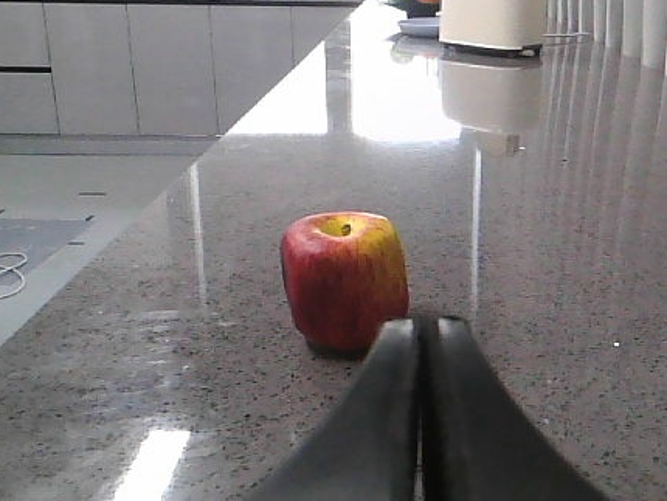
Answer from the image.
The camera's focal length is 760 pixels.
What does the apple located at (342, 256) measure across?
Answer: about 6.3 centimeters
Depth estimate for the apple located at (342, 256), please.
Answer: about 38.9 centimeters
